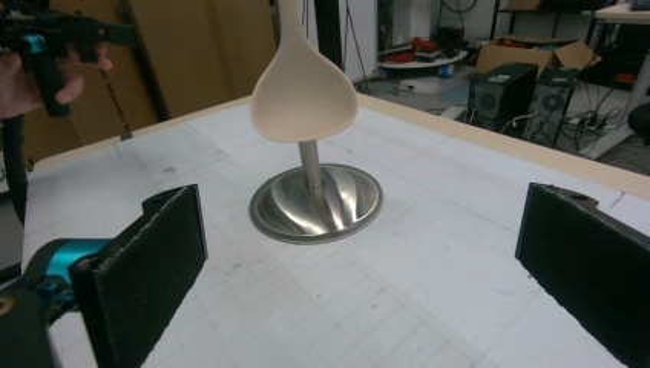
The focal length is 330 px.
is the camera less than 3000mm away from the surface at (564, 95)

Yep.

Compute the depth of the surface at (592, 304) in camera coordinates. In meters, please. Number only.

0.066

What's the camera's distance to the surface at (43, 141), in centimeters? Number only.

132.0

